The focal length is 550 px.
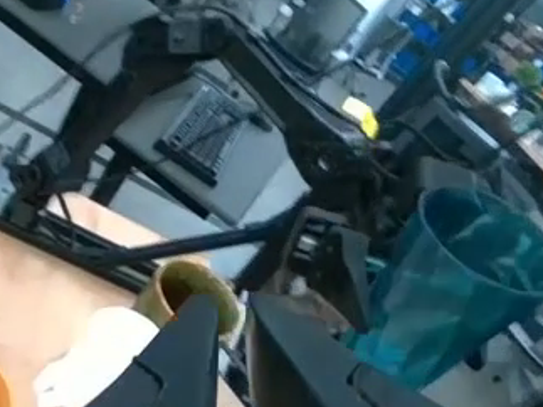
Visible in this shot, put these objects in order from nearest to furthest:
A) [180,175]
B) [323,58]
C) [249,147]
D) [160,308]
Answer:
[160,308] < [180,175] < [249,147] < [323,58]

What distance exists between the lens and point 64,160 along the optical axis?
0.735m

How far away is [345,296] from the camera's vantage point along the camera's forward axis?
39.8 centimetres

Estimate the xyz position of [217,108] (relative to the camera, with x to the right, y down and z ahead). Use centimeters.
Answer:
(-14.2, -24.3, 140.2)

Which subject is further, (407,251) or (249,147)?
(249,147)

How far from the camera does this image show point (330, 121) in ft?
1.748

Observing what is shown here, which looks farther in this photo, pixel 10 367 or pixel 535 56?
pixel 535 56

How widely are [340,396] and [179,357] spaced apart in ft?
0.073

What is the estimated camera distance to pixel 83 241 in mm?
859

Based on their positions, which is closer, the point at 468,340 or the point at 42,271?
the point at 468,340

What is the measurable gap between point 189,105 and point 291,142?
2.687 ft

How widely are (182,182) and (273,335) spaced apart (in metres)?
1.043

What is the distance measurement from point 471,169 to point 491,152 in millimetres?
22

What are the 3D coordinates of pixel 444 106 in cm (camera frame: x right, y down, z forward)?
(14.2, -8.1, 48.9)

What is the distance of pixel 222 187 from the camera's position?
3.836 feet

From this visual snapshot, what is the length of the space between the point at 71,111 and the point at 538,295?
96.6 centimetres

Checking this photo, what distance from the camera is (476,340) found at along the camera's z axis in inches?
15.29

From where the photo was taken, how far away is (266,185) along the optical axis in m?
1.296

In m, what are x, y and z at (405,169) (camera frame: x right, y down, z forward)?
(0.110, -0.028, 0.483)

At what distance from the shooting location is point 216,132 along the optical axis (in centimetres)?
129.8

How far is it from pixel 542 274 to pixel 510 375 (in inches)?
132.75

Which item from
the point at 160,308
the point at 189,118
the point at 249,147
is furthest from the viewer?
the point at 249,147

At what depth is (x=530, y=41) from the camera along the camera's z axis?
530.3 centimetres
